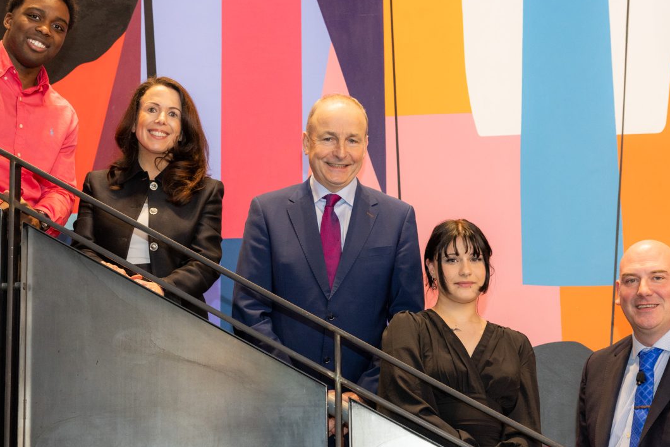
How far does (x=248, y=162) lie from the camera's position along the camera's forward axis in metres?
4.71

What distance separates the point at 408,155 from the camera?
4.67m

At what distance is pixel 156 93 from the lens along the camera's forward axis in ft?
12.3

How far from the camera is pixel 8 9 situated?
13.3 feet

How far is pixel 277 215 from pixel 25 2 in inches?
56.4

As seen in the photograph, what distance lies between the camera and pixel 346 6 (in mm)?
4734

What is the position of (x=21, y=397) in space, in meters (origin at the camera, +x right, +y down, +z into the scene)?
(-0.90, 0.50, 2.73)

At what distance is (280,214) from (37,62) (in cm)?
123

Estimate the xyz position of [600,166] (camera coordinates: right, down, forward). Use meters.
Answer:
(1.26, -0.27, 4.60)

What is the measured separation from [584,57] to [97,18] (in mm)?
2403

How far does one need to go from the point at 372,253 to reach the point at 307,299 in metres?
0.29

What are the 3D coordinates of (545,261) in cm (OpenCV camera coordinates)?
(100, 18, 458)

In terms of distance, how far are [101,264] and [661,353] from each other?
186 cm

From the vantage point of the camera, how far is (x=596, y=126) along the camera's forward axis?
460cm

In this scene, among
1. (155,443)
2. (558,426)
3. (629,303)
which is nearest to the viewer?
(155,443)

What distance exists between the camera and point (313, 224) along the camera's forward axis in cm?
349

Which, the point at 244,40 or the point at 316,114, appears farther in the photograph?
the point at 244,40

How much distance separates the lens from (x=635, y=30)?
15.2 ft

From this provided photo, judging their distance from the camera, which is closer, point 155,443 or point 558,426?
point 155,443

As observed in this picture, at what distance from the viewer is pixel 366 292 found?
11.2 feet

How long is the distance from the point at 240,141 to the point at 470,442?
7.20 ft

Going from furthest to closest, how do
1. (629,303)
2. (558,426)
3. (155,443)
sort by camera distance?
(558,426), (629,303), (155,443)

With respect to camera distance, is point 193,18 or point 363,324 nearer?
point 363,324
